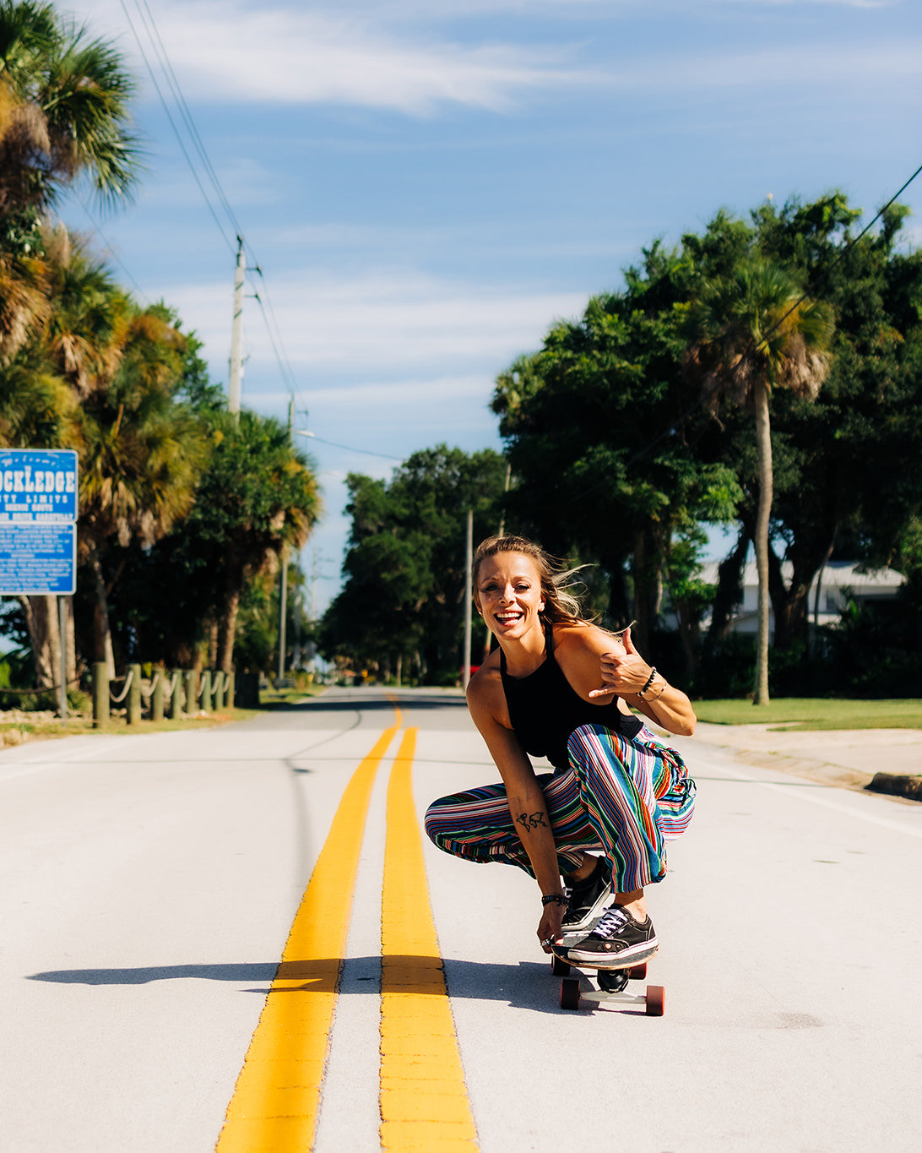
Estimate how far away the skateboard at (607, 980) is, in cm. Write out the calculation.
Edge pixels: (561, 982), (665, 990)
Real size ~ 33.9 cm
Size in pixels = sqrt((665 - 561)**2 + (990 - 982)**2) = 104 px
Focal length ~ 1250 px
Distance = focal length * real size / size in pixels = 1250 * 33.9 / 104 = 407.5 cm
